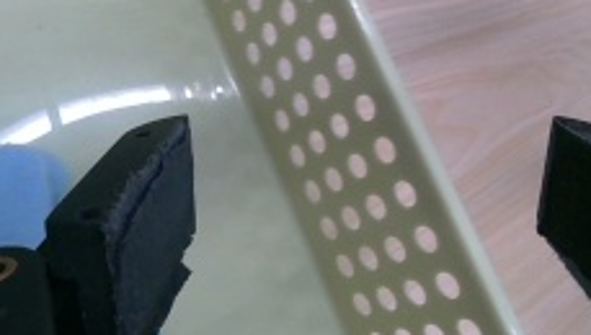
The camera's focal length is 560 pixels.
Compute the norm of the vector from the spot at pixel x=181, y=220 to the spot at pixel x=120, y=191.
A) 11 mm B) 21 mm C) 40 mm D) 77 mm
B) 21 mm

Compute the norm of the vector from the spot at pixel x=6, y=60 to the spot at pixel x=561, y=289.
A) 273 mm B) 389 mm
A) 273 mm

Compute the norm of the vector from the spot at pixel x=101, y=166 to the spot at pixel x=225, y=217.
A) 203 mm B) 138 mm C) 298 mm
B) 138 mm

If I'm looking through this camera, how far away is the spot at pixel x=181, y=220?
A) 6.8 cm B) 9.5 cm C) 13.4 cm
B) 9.5 cm

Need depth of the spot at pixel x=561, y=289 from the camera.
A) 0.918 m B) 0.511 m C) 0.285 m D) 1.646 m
C) 0.285 m

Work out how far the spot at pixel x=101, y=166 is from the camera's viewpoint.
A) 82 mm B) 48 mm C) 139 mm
A) 82 mm

